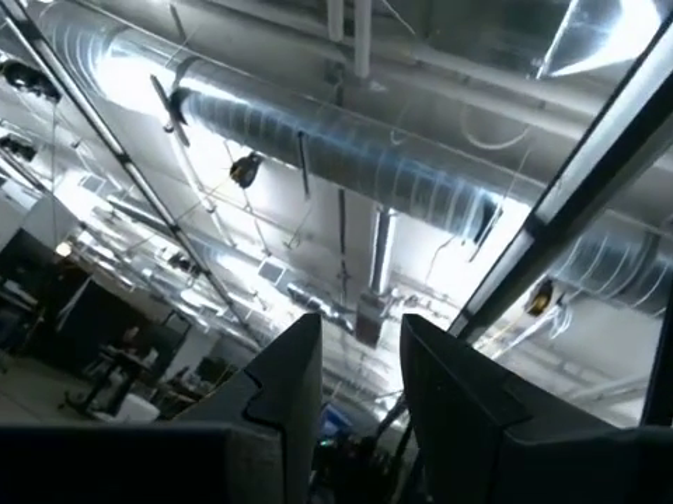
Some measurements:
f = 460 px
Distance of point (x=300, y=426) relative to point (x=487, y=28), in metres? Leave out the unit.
2.24
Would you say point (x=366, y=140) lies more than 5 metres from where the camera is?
no
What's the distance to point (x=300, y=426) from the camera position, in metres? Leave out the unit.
0.07
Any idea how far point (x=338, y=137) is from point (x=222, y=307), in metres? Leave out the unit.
3.83
